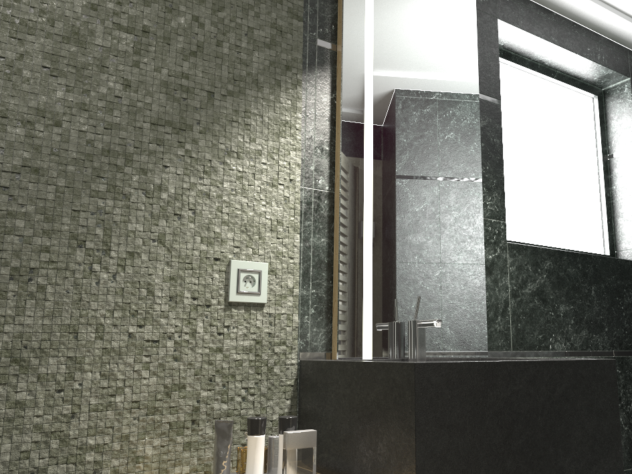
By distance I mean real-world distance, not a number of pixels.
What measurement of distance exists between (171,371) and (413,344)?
31.0 inches

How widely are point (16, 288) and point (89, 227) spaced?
231 millimetres

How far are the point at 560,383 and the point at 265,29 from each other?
59.0 inches

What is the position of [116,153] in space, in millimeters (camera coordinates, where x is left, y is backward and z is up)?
(561, -1756, 238)

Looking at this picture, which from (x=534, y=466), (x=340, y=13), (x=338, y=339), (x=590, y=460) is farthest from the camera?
(x=340, y=13)

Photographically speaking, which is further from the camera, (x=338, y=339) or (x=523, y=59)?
(x=523, y=59)

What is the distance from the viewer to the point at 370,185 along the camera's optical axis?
210 centimetres

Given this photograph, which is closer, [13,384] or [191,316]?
[13,384]

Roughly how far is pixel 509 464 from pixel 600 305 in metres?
1.53

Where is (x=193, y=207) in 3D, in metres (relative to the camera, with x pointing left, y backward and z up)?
(0.36, -1.83, 0.09)

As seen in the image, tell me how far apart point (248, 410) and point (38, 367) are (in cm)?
57

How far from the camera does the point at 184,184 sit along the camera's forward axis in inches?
72.2

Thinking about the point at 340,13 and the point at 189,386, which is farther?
the point at 340,13

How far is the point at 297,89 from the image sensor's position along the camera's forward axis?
2073 millimetres

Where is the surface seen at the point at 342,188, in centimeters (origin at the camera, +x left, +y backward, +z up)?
(-9, -204, 17)

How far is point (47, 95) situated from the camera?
1700 mm

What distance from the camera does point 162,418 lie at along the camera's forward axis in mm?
1698

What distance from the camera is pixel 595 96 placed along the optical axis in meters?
3.26

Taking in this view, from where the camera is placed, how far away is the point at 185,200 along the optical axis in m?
1.83

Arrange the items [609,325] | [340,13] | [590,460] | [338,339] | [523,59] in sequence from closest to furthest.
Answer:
[590,460]
[338,339]
[340,13]
[609,325]
[523,59]

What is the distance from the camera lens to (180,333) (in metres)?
1.76

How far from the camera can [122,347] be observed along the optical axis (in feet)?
5.51

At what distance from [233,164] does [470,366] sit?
977 mm
